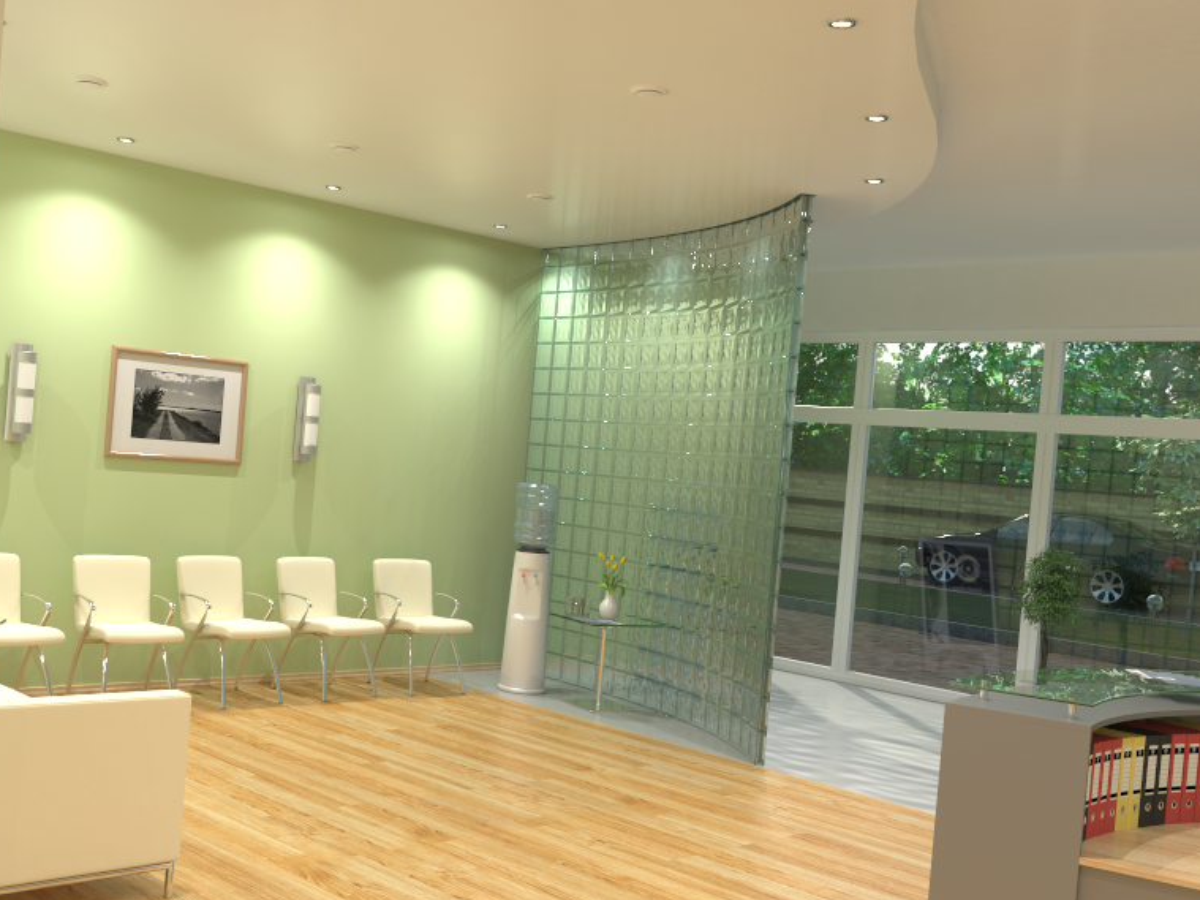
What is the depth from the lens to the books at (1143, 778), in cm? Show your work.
Edge pixels: (1130, 724), (1142, 826)
Physical size across the view ≈ 32.5 cm
Size in pixels = √((1142 - 1130)² + (826 - 724)²) = 103 px
Focal length ≈ 1400 px
Distance from the camera = focal length × physical size / size in pixels = 1400 × 32.5 / 103 = 441.7 cm
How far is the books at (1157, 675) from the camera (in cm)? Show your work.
Edge pixels: (1129, 673), (1185, 679)
Physical size across the view ≈ 18.5 cm
Size in pixels = √((1185 - 1129)² + (679 - 673)²) = 56 px
Distance from the camera = focal length × physical size / size in pixels = 1400 × 18.5 / 56 = 462.5 cm
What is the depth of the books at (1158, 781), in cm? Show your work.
Edge pixels: (1151, 719), (1172, 823)
Physical size across the view ≈ 33.7 cm
Size in pixels = √((1172 - 1151)² + (823 - 719)²) = 106 px
Distance from the camera = focal length × physical size / size in pixels = 1400 × 33.7 / 106 = 445.1 cm
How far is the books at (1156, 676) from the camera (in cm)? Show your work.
Edge pixels: (1125, 670), (1181, 677)
Physical size across the view ≈ 18.8 cm
Size in pixels = √((1181 - 1125)² + (677 - 670)²) = 56 px
Distance from the camera = focal length × physical size / size in pixels = 1400 × 18.8 / 56 = 470.0 cm
